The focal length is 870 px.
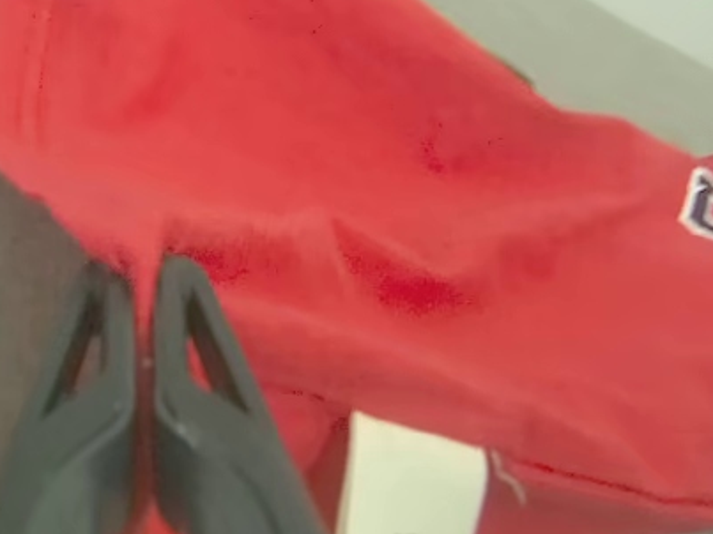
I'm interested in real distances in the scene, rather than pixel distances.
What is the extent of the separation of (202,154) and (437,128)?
0.076m

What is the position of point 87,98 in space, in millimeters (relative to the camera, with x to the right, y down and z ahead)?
(-62, -40, 193)

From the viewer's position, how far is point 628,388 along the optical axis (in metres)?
0.239

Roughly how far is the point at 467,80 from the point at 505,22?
0.180 m

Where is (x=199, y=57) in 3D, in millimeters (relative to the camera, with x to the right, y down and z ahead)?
(-39, -54, 218)

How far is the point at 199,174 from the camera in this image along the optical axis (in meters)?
0.198

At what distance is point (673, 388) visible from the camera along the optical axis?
25.0 cm

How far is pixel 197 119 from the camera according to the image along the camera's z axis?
8.32 inches

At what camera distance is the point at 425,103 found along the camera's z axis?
0.250 metres

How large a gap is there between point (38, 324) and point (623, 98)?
36.3 cm

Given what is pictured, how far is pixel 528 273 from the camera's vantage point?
24.3 cm

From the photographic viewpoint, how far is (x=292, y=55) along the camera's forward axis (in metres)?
0.233

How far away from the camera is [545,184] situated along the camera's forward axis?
26.8cm

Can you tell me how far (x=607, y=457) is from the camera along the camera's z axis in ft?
0.700

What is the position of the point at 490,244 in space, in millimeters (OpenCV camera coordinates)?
(32, -6, 232)
